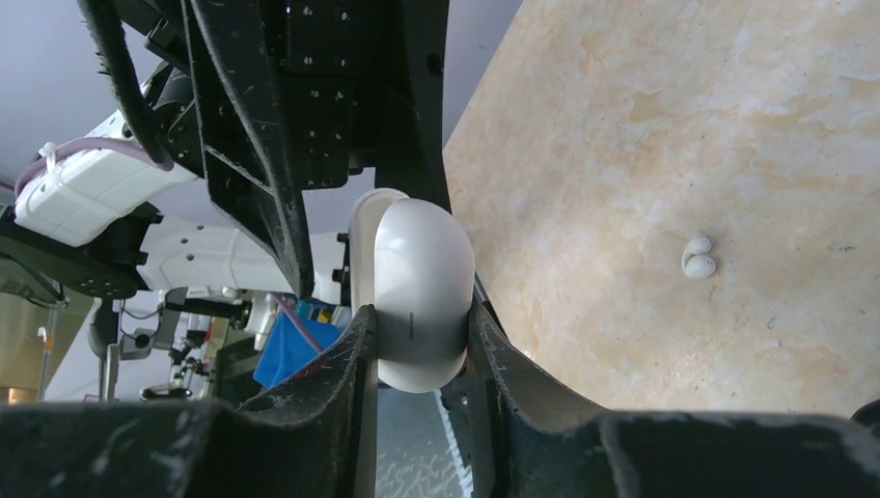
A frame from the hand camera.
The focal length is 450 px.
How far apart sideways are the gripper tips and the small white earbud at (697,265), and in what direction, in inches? 6.7 inches right.
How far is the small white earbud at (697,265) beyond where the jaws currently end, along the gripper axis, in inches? 3.8 inches.
